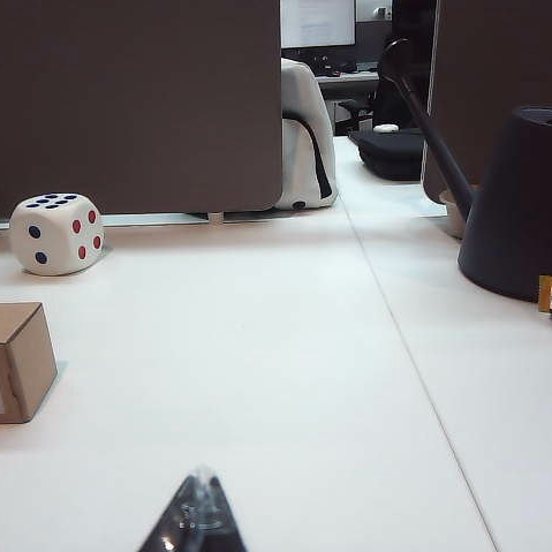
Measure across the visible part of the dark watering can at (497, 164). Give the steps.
Physical size ≈ 16.6 cm
Opposite edges: (459, 258), (520, 108)
Apparent size = √((520 - 459)² + (258 - 108)²) = 162 px
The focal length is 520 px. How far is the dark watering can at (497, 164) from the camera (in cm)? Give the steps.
Distance from the camera = focal length × physical size / apparent size = 520 × 16.6 / 162 = 53.3 cm
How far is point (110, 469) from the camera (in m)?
0.334
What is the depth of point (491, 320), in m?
0.488
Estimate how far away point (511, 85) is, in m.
0.670
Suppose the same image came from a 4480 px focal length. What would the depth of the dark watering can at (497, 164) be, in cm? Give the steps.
Distance from the camera = focal length × physical size / apparent size = 4480 × 16.6 / 162 = 459.1 cm
